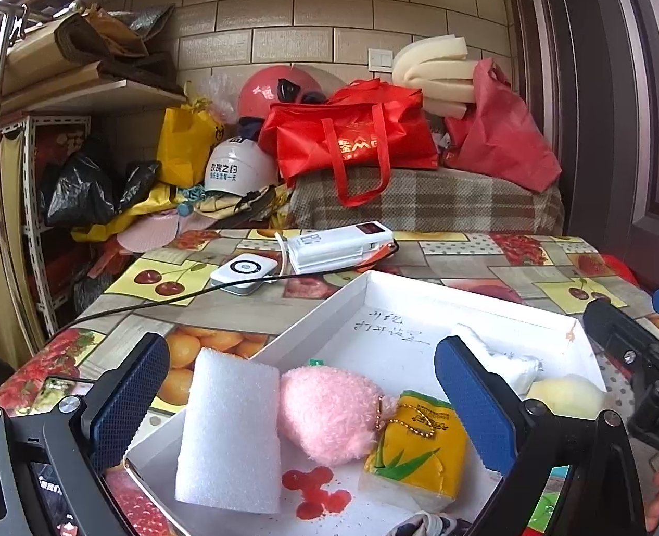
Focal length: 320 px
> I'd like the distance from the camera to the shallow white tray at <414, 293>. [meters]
The camera is 0.330 meters from the shallow white tray at <414, 293>.
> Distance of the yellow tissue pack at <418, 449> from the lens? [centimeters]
The yellow tissue pack at <418, 449> sits about 14.7 centimeters away.
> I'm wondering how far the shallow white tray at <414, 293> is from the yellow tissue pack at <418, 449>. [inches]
~7.9 inches
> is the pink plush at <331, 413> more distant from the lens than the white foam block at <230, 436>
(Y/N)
Y
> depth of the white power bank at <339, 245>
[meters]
It's about 0.439 meters away.
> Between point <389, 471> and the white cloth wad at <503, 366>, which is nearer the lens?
Point <389, 471> is closest.
